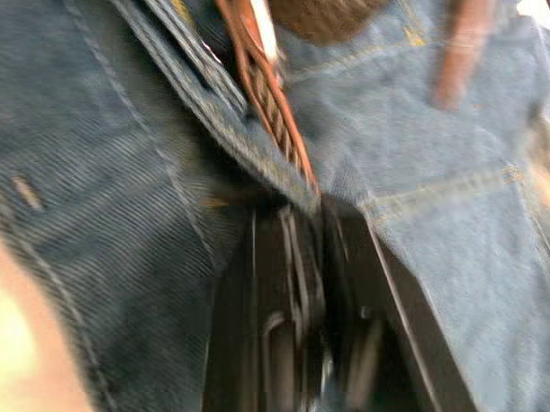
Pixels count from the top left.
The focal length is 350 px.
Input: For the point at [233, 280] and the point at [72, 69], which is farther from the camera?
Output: The point at [72, 69]
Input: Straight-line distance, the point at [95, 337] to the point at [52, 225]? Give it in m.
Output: 0.028 m
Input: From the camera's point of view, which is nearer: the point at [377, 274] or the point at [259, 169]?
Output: The point at [377, 274]
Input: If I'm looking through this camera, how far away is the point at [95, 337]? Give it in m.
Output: 0.079 m
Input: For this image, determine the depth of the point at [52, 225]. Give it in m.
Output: 0.080 m
